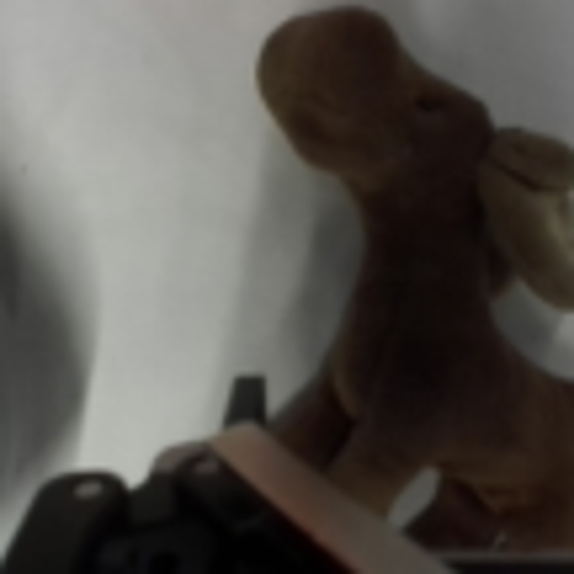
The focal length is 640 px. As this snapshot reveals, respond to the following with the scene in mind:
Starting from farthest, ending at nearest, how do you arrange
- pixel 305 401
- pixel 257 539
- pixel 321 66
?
pixel 305 401, pixel 321 66, pixel 257 539

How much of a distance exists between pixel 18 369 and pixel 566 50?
211mm

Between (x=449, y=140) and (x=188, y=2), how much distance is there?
10.2 cm

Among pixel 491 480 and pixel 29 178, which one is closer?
pixel 491 480

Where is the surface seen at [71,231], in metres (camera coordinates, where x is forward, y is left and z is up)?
(0.228, 0.075, 0.019)

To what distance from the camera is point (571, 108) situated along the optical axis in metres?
0.214

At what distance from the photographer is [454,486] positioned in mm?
197

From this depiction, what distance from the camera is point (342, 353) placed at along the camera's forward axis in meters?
0.191

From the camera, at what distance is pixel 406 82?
162 millimetres

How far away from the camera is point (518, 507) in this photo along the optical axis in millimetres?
185

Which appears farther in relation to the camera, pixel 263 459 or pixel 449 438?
pixel 449 438

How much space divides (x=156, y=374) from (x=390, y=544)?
0.545 feet

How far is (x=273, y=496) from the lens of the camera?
93 mm

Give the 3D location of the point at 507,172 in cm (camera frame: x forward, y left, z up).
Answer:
(16.7, -5.8, 3.0)

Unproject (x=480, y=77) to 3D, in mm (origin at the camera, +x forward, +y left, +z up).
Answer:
(213, -65, 70)

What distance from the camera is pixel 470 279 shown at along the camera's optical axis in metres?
0.174

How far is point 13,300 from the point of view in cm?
23.3

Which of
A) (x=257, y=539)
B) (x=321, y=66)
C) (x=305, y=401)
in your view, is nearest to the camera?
(x=257, y=539)

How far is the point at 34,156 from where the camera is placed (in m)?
0.223

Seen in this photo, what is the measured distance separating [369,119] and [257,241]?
0.076 m

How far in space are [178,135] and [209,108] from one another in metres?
0.014

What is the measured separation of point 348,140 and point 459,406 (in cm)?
7.7

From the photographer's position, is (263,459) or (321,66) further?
(321,66)
